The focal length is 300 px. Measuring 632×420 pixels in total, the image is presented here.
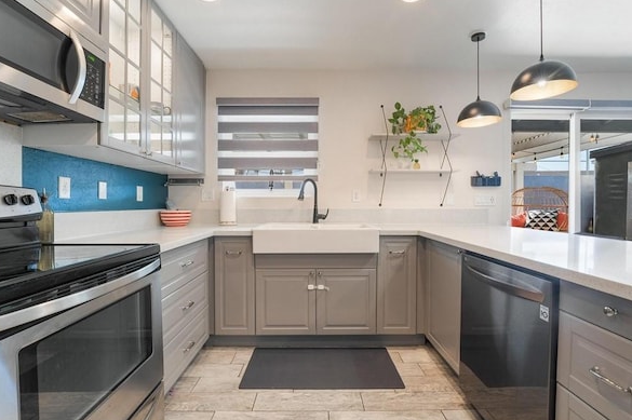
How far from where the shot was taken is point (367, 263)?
2197 mm

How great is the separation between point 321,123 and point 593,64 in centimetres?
251

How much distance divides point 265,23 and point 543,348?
2.37 m

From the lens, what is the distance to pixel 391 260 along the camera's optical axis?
2.22 meters

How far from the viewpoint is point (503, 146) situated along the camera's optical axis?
2836mm

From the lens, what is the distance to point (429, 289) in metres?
2.16

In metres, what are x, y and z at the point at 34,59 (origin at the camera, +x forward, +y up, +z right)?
(1.00, 0.50, -0.95)

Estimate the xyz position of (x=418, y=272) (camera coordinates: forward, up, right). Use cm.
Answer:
(222, -47, 77)

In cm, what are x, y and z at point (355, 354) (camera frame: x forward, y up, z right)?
(214, -104, 29)

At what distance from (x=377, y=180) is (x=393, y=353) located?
148cm

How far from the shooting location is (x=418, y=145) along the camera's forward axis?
2.67 meters

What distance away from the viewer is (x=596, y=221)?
301 centimetres

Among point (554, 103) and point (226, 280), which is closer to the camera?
point (226, 280)

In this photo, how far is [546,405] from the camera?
102 centimetres

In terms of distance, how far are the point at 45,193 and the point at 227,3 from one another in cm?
150

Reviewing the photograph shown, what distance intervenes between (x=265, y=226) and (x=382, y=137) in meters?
1.34

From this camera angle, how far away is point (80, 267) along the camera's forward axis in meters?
0.90

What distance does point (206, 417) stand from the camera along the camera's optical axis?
1.52m

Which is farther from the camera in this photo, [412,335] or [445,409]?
[412,335]

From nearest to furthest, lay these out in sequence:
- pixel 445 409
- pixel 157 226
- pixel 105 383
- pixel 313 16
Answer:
1. pixel 105 383
2. pixel 445 409
3. pixel 313 16
4. pixel 157 226

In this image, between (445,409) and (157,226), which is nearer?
(445,409)

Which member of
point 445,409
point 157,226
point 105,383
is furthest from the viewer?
point 157,226

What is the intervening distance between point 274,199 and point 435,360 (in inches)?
72.0
